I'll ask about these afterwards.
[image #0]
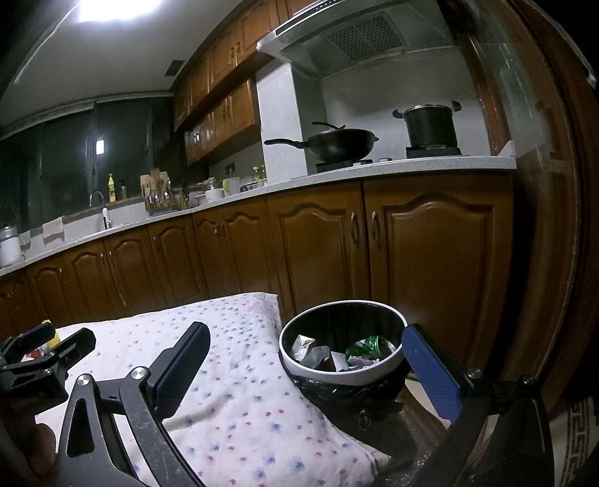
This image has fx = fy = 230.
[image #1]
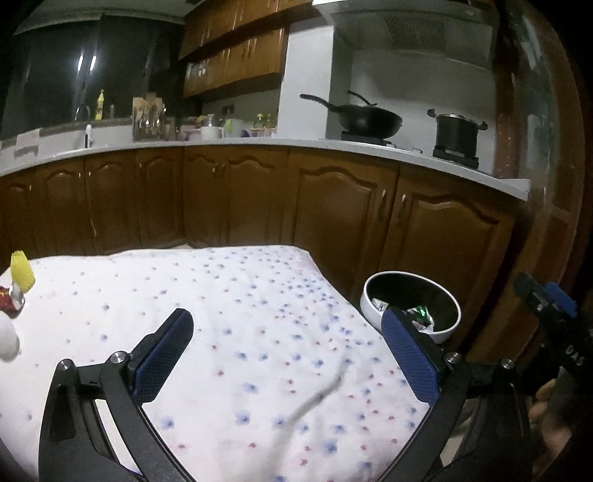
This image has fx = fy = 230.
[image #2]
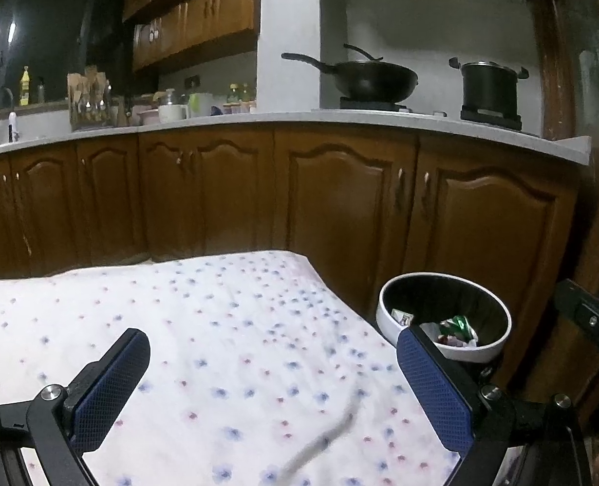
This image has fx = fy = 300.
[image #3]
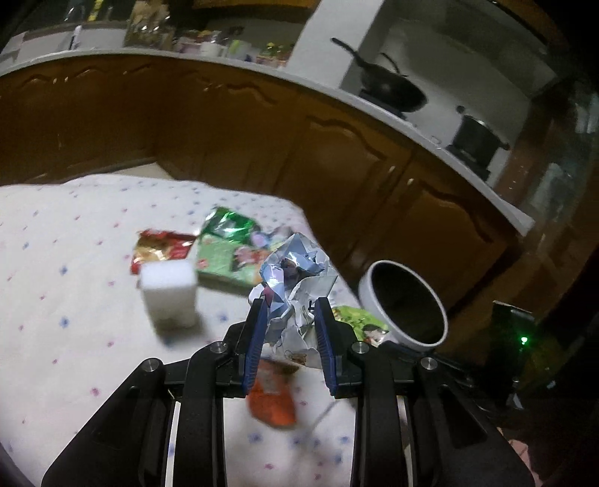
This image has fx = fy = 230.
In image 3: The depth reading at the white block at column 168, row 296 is 17.0 cm.
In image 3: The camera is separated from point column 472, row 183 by 50.7 cm.
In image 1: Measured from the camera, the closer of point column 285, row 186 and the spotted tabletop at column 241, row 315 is the spotted tabletop at column 241, row 315.
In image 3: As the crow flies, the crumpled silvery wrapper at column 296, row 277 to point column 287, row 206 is 39.2 cm.
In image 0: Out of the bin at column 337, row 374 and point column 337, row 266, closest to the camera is the bin at column 337, row 374.
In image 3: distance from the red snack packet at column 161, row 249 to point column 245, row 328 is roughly 20.2 cm
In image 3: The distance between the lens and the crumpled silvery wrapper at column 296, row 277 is 13.0 cm.
